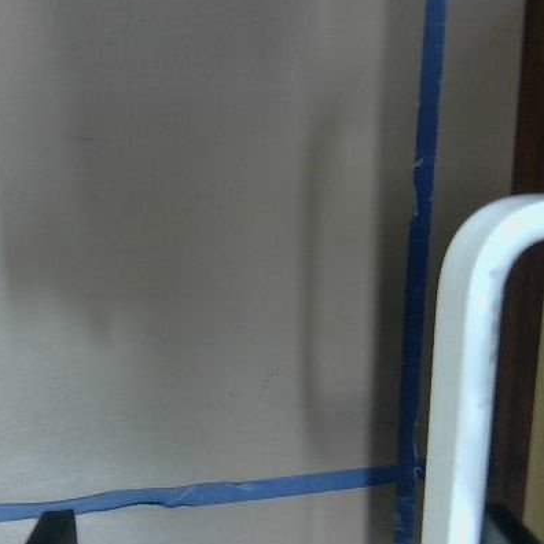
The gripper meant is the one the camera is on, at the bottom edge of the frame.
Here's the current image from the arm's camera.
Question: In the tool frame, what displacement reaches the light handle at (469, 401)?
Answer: Right 5.4 centimeters, up 2.8 centimeters and forward 1.1 centimeters.

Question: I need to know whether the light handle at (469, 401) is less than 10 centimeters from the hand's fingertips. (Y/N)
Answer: Y.

